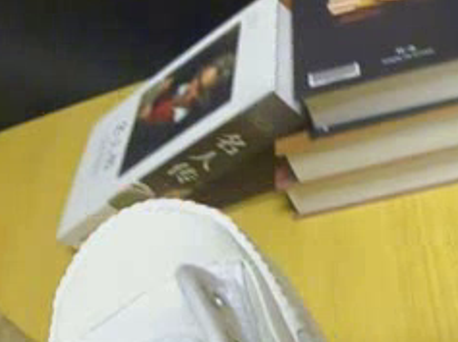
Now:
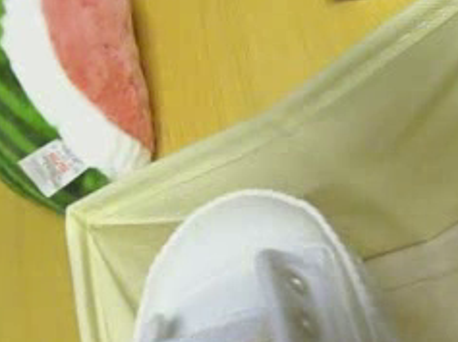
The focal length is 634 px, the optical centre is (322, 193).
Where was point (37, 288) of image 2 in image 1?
out of view
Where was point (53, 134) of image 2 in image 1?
out of view
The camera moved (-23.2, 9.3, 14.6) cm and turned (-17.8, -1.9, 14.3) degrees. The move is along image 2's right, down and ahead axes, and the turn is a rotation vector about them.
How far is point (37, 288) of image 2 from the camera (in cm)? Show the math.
Match in image 1: out of view, so can't triangulate
Depth by eye ≈ 48.6 cm
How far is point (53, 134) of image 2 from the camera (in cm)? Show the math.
Match in image 1: out of view, so can't triangulate
Depth by eye ≈ 40.2 cm
